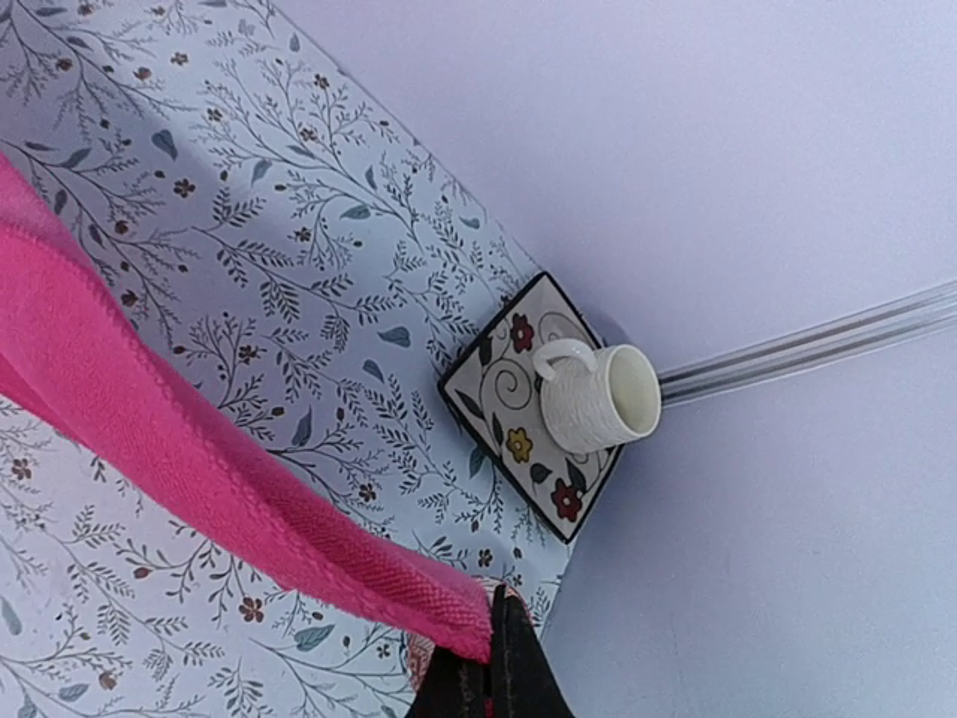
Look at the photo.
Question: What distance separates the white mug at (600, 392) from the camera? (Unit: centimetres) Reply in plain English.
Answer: From the lens, the white mug at (600, 392) is about 44.7 cm away.

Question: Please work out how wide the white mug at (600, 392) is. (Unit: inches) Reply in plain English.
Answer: The true width of the white mug at (600, 392) is 4.7 in.

